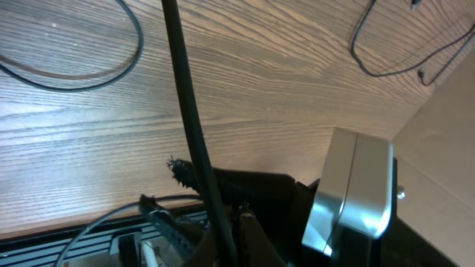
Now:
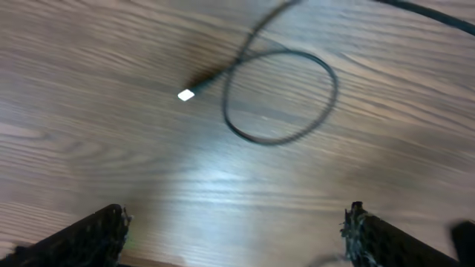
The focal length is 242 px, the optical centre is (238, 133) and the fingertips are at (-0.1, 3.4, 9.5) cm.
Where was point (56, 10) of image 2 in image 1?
out of view
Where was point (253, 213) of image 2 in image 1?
[79, 147]
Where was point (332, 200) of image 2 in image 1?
[165, 119]
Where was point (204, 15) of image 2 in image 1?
out of view
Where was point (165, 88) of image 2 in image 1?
out of view
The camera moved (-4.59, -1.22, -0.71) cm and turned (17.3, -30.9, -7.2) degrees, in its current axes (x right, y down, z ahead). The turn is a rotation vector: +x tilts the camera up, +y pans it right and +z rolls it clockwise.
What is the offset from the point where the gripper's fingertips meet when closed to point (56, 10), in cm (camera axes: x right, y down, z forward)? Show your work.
In image 1: out of view, so can't triangulate
Depth: about 22.5 cm
Right of the camera: about -17.1 cm
Down from the camera: about -11.6 cm
From the fingertips = (right, down, depth) - fingertips = (-17.1, -11.6, 22.5) - (-0.1, 3.4, 9.5) = (-17.0, -15.0, 13.0) cm
If I closed now, would that point be between the fingertips? no
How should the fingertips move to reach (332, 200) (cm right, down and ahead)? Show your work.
In image 1: (165, 119)
Lens distortion: small
With the camera's turn undone = (165, 119) rotated by (-17.3, 30.9, 7.2) degrees = (297, 194)
Disparity in x = 297 - 332 = -35 px
Pixels from centre = 297 - 238 = 59 px
Depth = (focal length * move right - pixels from centre * move ahead) / disparity = (242 * (-4.59) - 59 * (-0.71)) / (-35) = (-1110.78 - (-41.89)) / (-35) = -1068.89 / (-35) = 30.5 cm
Right of the camera = (x - centre x) * depth / focal length = (332 - 238) * 30.5 / 242 = 11.8 cm
Down from the camera = (y - centre y) * depth / focal length = (200 - 133) * 30.5 / 242 = 8.4 cm
From the fingertips = (right, down, depth) - fingertips = (11.8, 8.4, 30.5) - (-0.1, 3.4, 9.5) = (11.9, 5.0, 21.0) cm
If I closed now, would that point be between the fingertips? no
